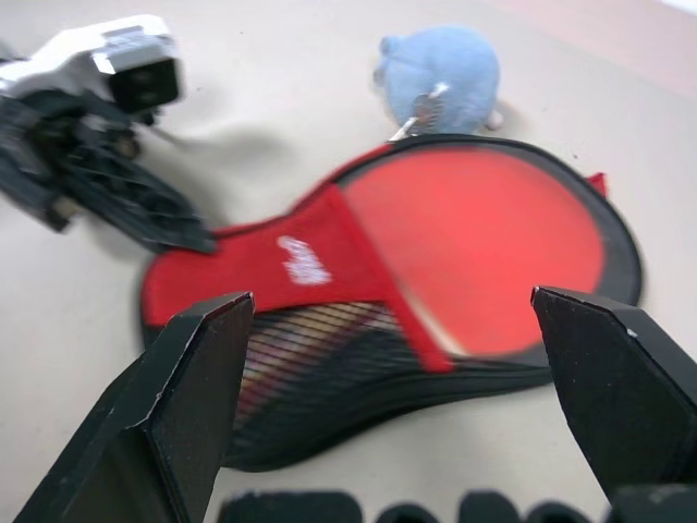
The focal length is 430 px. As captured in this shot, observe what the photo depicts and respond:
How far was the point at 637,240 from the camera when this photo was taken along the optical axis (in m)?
0.241

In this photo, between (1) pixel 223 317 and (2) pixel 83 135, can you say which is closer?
(1) pixel 223 317

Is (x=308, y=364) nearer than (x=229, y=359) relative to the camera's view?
No

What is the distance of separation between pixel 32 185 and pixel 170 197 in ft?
0.187

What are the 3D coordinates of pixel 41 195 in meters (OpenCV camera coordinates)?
(-0.131, -0.028, 0.185)

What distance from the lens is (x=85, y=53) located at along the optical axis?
0.638 ft

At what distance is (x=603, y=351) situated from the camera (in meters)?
0.075

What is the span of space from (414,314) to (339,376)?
0.045m

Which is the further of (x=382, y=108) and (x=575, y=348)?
(x=382, y=108)

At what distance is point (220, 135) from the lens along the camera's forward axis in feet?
0.948

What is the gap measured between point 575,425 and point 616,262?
170mm

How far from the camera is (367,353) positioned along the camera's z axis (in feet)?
0.596

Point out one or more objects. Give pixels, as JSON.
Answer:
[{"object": "paddle", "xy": [479, 246]}]

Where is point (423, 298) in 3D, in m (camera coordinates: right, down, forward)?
(0.038, 0.018, 0.203)

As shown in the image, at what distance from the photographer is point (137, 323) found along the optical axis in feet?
0.670

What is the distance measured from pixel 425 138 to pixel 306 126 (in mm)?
83

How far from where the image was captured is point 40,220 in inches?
7.70

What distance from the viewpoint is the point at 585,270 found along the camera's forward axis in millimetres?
217
